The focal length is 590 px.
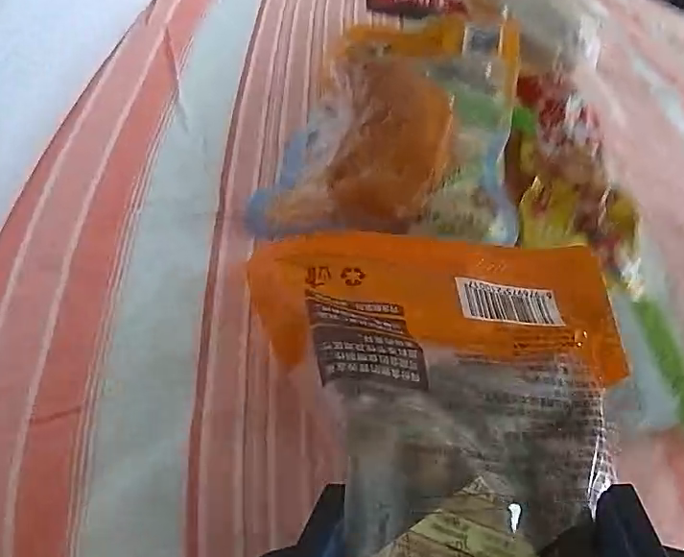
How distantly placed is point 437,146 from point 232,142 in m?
0.08

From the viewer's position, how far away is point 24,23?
0.15 m

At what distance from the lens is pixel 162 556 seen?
123 mm

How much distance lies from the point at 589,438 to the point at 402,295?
0.06 meters

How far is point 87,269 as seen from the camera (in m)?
0.17

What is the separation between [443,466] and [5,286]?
0.14 m

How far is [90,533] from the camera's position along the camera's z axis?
4.83 inches

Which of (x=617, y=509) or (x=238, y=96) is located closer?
(x=617, y=509)

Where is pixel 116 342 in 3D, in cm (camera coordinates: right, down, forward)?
(-6.4, 1.6, 15.8)

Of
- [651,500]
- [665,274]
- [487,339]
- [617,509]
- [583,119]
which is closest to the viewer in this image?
[617,509]

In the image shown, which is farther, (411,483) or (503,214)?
(503,214)

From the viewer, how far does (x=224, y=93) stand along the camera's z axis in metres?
0.24

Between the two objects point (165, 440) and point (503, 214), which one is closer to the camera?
point (165, 440)

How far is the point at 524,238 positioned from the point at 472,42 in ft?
0.41

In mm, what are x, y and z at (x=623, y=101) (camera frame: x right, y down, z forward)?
(180, -124, 351)

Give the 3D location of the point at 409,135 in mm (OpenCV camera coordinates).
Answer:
(23, -51, 208)

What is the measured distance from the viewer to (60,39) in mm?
183

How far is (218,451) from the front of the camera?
0.14m

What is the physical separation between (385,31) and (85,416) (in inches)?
9.09

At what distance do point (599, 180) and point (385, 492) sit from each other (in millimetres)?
173

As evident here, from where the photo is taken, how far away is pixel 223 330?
168 millimetres

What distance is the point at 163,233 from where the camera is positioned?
0.612 ft

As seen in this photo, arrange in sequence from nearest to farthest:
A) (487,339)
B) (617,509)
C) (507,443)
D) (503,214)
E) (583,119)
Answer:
(617,509) → (507,443) → (487,339) → (503,214) → (583,119)
